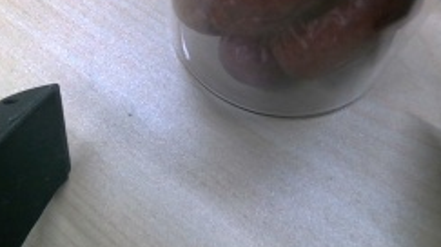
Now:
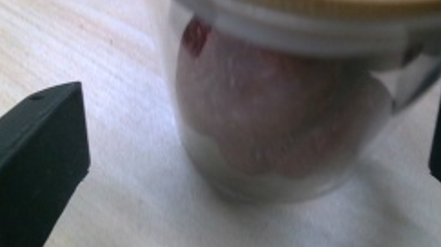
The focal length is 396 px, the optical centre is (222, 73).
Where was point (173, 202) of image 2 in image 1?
[166, 116]
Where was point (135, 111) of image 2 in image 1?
[125, 22]
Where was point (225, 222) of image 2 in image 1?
[225, 138]
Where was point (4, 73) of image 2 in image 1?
out of view
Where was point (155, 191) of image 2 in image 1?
[146, 104]
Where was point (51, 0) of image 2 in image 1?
out of view
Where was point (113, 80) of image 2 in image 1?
out of view
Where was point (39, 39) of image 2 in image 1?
out of view
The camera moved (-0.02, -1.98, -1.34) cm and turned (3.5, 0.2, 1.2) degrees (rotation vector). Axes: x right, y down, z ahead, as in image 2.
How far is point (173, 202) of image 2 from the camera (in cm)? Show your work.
Match in image 1: (166, 116)
Lens distortion: small
With the camera's turn undone = (166, 116) rotated by (-3.5, -0.2, -1.2) degrees = (165, 142)
Disparity in y = 142 - 202 = -60 px
Pixels from centre = 142 - 73 = 69 px
Depth = (focal length · move down - pixels from centre · move ahead) / disparity = (396 · (-1.98) - 69 · (-1.34)) / (-60) = (-784.08 - (-92.46)) / (-60) = -691.62 / (-60) = 11.5 cm
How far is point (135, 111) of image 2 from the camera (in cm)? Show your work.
Match in image 1: (125, 22)
Lens distortion: small
With the camera's turn undone = (125, 22) rotated by (-3.5, -0.2, -1.2) degrees = (123, 48)
Disparity in y = 48 - 111 = -63 px
Pixels from centre = 48 - 73 = -25 px
Depth = (focal length · move down - pixels from centre · move ahead) / disparity = (396 · (-1.98) - (-25) · (-1.34)) / (-63) = (-784.08 - 33.5) / (-63) = -817.58 / (-63) = 13.0 cm
